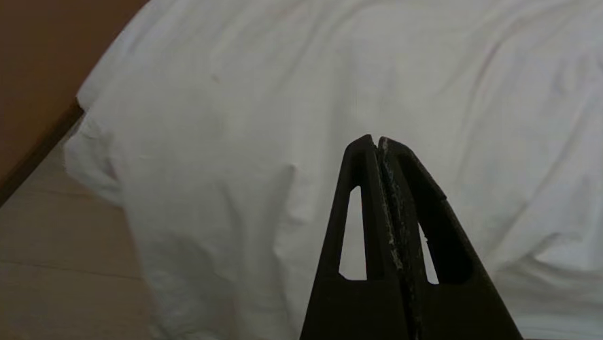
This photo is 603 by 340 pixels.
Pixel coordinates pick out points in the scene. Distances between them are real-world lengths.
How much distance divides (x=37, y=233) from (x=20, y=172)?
191 millimetres

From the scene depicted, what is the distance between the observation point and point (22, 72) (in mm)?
1112

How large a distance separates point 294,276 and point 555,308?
10.81 inches

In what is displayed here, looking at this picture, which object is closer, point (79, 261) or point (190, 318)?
point (190, 318)

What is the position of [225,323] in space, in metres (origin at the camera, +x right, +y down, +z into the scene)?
(-0.088, 0.181, 0.532)

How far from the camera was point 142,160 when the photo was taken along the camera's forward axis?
1.383 ft

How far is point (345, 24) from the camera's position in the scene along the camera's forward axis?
36.3cm

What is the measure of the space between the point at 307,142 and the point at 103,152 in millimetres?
236

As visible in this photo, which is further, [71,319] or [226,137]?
[71,319]

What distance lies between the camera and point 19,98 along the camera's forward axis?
3.649 feet

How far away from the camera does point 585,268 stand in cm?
32.1

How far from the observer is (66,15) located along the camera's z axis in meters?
1.217

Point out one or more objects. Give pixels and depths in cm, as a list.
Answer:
- duvet (461, 59): 34.6 cm

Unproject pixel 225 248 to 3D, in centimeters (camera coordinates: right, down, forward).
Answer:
(-7.0, 7.2, 41.9)

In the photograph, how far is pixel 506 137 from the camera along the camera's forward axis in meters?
0.323

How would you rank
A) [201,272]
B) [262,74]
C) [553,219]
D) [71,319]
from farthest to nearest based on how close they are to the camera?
[71,319] → [201,272] → [262,74] → [553,219]

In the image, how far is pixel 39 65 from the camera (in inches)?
45.53

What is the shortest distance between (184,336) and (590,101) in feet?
1.759
